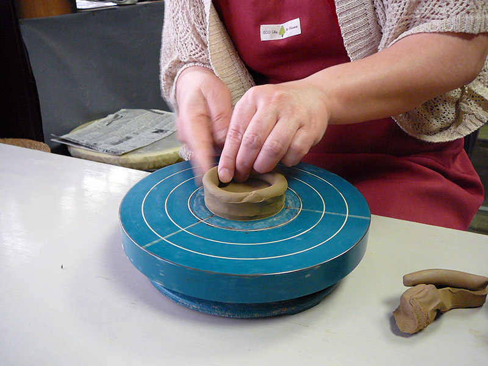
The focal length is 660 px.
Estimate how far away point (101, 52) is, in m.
1.644
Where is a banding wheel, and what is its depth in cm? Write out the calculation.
Position in the image: (244, 246)
Opposite edges: (123, 242), (365, 244)
Size in pixels = sqrt((365 - 123)**2 + (244 - 242)**2) = 242 px
Physical size ~ 24.1 cm
Depth = focal length * physical size / size in pixels = 660 * 24.1 / 242 = 65.7 cm
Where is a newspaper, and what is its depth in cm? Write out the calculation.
Position in the image: (122, 131)
Opposite edges: (51, 139), (173, 121)
Size in pixels = sqrt((173 - 51)**2 + (139 - 121)**2) = 123 px
Physical size ~ 27.5 cm
Depth = focal length * physical size / size in pixels = 660 * 27.5 / 123 = 147.6 cm
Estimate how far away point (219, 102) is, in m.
0.822
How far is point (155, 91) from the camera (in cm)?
185.0
